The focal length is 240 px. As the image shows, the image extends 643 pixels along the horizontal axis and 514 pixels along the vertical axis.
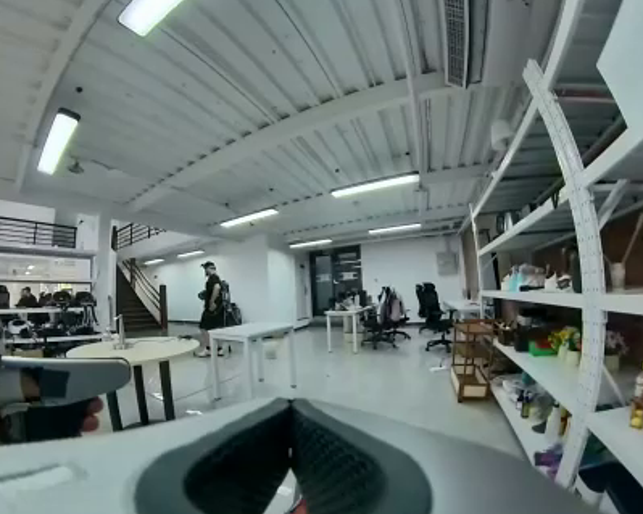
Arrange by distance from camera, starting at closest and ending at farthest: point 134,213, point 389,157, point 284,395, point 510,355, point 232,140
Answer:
point 510,355, point 284,395, point 232,140, point 389,157, point 134,213

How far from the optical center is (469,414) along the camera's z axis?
1661mm

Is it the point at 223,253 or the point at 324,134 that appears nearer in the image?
the point at 324,134

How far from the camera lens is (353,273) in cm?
563.0

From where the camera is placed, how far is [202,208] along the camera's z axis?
14.268ft

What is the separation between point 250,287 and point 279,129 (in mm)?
3786

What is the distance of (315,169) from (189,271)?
4.093 metres

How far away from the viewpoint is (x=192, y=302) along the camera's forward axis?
5.451m

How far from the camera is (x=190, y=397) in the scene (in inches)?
83.78

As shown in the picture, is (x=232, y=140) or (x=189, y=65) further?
(x=232, y=140)

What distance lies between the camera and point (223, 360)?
3684 millimetres

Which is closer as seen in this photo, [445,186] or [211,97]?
[211,97]

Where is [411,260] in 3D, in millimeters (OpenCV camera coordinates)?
(2118, 58, 5593)

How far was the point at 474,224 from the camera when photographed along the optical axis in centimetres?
250.9

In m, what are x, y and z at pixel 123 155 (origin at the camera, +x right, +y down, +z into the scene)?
(-2.421, -1.337, 2.347)

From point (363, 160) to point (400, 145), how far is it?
555mm

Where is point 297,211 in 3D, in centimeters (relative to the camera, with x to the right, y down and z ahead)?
(-49.8, -95.4, 504.5)

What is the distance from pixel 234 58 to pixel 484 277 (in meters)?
3.250

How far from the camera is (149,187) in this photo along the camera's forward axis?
3240 mm

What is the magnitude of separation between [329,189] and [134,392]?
4.183m

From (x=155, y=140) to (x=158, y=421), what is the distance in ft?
9.626

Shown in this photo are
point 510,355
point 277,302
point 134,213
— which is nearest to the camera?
point 510,355

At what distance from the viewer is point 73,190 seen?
2.686 m
